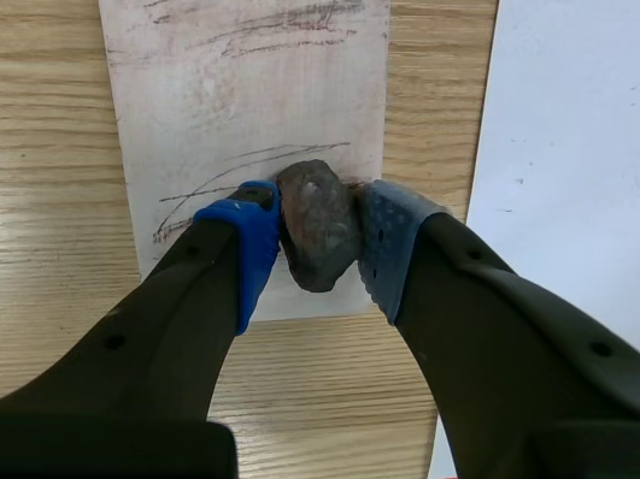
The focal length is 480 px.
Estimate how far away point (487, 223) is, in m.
0.135
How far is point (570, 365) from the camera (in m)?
0.068
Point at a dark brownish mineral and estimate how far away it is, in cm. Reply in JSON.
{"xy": [315, 223], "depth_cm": 11.6}
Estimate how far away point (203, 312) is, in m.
0.091
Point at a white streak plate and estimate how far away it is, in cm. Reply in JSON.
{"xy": [245, 61], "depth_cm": 9.8}
